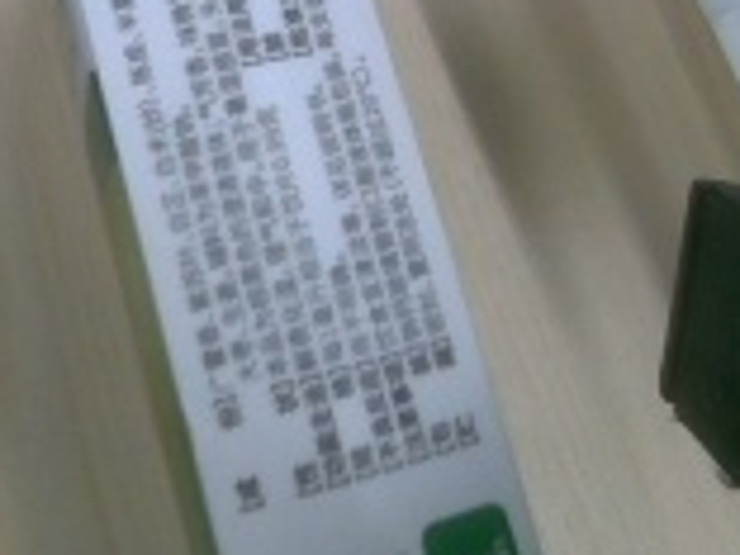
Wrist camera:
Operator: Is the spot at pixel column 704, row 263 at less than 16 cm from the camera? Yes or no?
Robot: Yes.
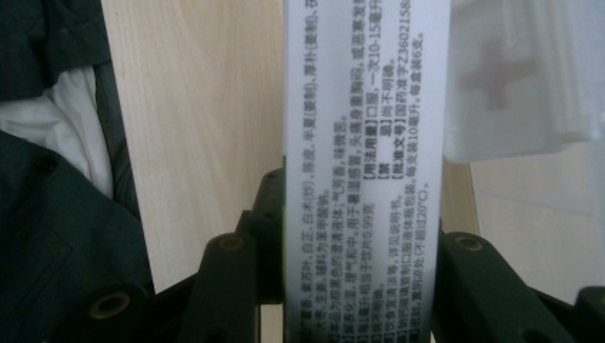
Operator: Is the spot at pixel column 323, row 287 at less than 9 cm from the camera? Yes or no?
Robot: Yes.
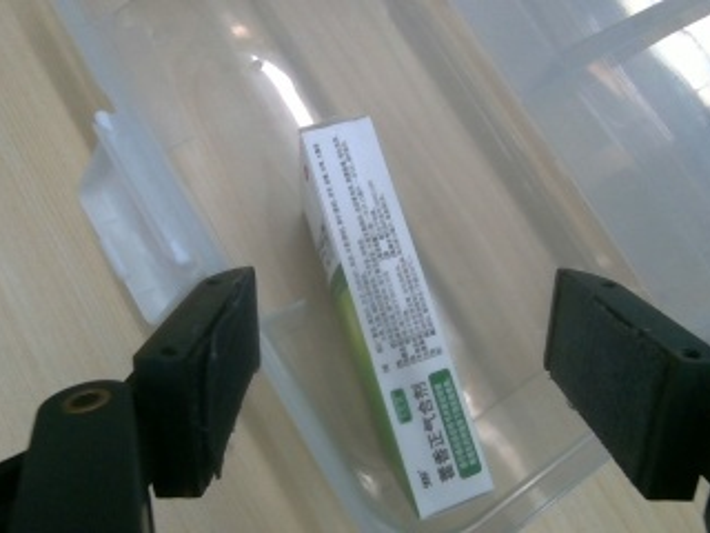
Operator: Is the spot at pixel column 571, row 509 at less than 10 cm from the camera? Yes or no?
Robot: No.
